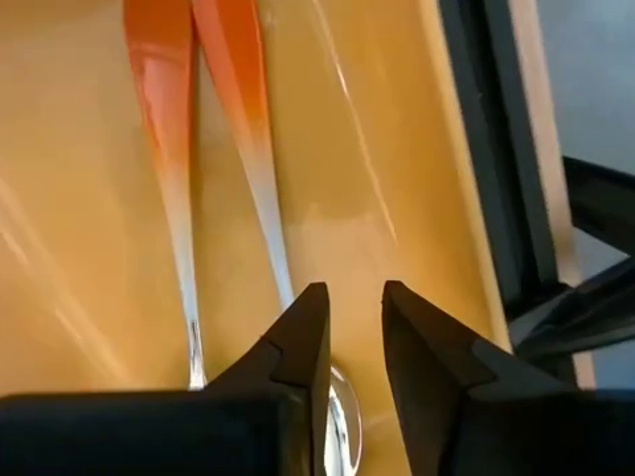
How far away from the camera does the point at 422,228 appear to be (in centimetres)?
13.3

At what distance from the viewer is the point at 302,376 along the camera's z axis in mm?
62

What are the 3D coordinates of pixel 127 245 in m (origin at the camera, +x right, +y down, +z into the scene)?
(-0.060, 0.002, 0.134)

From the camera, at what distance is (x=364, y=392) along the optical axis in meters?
0.159

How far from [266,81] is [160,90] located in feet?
0.095

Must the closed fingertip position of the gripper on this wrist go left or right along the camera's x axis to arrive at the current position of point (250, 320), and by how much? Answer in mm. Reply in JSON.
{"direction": "left", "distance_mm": 31}

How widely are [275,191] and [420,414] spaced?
7.5 cm

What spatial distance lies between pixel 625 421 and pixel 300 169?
0.105 meters

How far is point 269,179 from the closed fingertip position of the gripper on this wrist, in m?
0.045

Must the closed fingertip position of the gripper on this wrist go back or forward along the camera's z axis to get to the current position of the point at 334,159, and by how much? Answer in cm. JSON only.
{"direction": "forward", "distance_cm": 2.0}

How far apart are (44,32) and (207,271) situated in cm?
8.0

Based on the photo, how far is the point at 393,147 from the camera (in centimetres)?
12.5

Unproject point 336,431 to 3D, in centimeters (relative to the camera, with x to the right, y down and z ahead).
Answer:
(0.7, 7.1, 15.7)

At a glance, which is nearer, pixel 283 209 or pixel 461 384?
pixel 461 384

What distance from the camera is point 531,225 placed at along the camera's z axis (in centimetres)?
12.6

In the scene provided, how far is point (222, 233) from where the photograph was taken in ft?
0.439

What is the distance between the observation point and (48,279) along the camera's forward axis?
137 millimetres

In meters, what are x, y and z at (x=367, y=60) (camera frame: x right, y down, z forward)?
(0.014, -0.049, 0.119)

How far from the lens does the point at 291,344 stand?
7.1 centimetres

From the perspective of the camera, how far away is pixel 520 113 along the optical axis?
0.372ft

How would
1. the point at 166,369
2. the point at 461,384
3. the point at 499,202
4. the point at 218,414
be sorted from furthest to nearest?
1. the point at 166,369
2. the point at 499,202
3. the point at 461,384
4. the point at 218,414

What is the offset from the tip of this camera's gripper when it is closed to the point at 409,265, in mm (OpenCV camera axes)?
(21, -9, 31)

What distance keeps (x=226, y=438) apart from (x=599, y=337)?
0.414ft

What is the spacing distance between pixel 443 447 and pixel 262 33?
107 millimetres

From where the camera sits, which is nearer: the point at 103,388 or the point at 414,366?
the point at 414,366

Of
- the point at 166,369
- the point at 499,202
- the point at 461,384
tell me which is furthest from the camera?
the point at 166,369

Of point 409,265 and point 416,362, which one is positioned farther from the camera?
point 409,265
